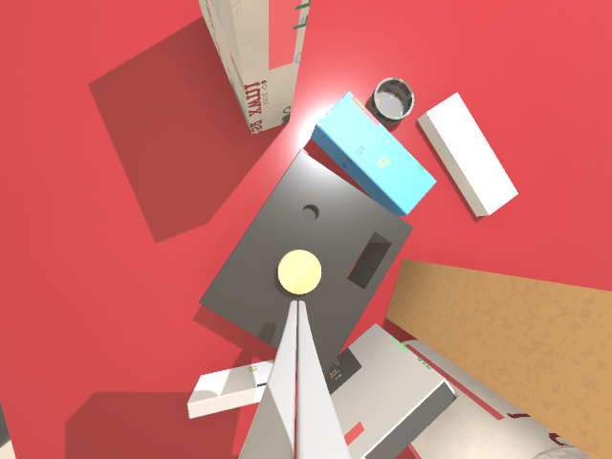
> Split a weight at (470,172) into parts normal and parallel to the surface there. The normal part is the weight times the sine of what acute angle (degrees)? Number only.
89
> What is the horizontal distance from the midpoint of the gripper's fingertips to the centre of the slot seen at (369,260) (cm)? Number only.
5.5
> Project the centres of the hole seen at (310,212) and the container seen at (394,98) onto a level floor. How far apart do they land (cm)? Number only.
11.8
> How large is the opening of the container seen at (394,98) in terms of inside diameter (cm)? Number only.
3.0
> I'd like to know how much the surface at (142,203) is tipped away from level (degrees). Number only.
0
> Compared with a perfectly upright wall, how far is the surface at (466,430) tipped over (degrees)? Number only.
0
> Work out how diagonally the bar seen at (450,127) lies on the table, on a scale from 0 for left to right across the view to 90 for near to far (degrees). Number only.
56
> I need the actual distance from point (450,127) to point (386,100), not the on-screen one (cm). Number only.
5.7
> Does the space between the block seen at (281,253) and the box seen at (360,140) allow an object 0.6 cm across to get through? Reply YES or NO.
YES
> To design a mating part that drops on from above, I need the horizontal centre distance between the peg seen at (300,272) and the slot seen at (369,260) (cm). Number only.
4.8
